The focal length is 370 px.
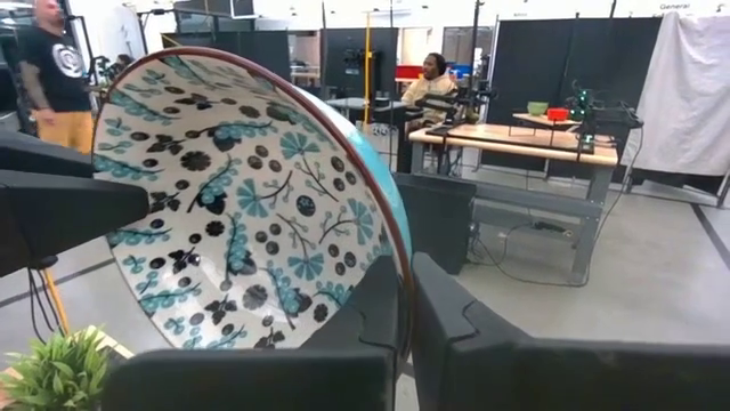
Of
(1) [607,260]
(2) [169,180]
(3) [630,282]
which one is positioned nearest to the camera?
(2) [169,180]

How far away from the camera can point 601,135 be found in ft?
8.413

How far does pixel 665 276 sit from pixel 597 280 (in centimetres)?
50.6

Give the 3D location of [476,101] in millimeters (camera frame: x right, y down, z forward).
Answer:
(889, -832, 2876)

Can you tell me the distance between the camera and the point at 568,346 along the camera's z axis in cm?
3.6

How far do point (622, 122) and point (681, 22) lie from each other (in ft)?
7.674

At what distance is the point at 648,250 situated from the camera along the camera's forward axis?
2.797 m

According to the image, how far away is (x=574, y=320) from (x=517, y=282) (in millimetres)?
406

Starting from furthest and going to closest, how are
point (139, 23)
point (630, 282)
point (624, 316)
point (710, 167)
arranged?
point (139, 23)
point (710, 167)
point (630, 282)
point (624, 316)

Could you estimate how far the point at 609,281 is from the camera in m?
2.388

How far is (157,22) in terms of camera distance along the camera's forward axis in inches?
201.11

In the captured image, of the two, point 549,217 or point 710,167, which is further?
point 710,167

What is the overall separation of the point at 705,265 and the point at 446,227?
1910 mm

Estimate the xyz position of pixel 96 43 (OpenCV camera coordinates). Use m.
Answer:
(-3.574, -2.204, 4.929)

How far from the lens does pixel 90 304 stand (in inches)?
82.09

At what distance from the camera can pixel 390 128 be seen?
284.1 cm

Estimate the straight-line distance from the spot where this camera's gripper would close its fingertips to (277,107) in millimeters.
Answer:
78

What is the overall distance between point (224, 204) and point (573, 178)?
485.9cm

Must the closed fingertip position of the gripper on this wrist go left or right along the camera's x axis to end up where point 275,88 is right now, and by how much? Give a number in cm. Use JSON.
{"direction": "left", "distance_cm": 3.3}

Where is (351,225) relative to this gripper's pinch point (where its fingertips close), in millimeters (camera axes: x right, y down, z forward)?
(-15, -12, 38)

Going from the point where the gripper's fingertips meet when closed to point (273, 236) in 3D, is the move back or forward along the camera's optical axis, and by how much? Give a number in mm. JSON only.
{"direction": "forward", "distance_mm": 60}

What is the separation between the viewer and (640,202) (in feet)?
12.330

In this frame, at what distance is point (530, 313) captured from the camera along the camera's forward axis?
207.1 centimetres

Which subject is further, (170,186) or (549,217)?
(549,217)

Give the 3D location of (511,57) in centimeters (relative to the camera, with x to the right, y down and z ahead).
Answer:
(162.4, -163.1, 399.7)

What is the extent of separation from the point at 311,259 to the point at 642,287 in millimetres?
2875

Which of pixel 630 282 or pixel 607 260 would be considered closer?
pixel 630 282
